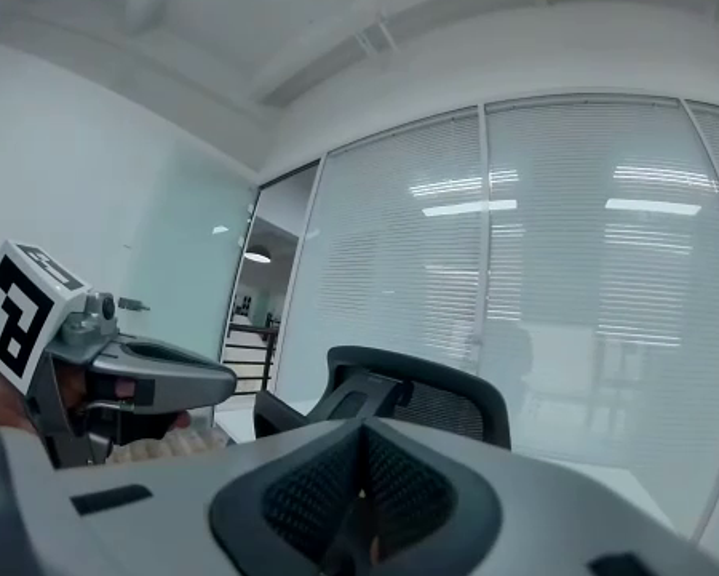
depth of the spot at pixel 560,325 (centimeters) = 68
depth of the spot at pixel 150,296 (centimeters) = 148
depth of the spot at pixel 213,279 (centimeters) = 188
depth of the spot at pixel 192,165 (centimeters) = 172
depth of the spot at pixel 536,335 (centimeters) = 72
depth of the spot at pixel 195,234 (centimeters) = 176
